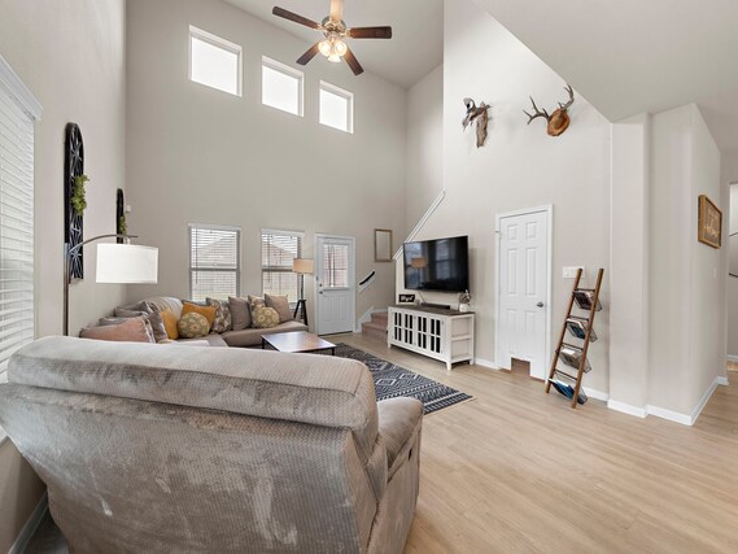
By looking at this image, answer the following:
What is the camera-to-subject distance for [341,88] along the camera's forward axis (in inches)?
263

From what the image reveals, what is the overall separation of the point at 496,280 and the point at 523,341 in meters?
0.80

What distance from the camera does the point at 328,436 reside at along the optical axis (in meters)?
0.77

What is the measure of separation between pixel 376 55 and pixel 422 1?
4.79 feet

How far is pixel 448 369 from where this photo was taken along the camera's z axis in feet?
13.0

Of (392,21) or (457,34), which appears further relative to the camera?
(392,21)

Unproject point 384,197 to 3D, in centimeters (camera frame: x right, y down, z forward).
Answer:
(38, -178, 728)

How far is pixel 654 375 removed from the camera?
8.67 ft

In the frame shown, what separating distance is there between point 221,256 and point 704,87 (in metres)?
6.00

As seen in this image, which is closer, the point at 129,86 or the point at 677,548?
the point at 677,548

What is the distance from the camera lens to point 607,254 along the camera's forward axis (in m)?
2.95

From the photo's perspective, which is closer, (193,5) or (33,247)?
(33,247)

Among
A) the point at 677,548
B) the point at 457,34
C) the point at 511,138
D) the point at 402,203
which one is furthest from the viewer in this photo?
the point at 402,203

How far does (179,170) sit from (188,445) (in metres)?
5.35

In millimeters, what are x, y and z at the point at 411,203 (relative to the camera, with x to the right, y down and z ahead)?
(1020, -1710, 7457)

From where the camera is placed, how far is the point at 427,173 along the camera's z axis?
23.2 feet

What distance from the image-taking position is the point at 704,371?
2.89 meters

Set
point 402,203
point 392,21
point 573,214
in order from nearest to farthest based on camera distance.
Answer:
1. point 573,214
2. point 392,21
3. point 402,203

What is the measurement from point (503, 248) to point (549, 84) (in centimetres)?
184

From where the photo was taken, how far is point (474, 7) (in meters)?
4.41

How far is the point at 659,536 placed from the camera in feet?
4.78

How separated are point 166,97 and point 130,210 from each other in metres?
1.81

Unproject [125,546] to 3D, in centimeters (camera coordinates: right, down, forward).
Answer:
(-81, 90, 113)
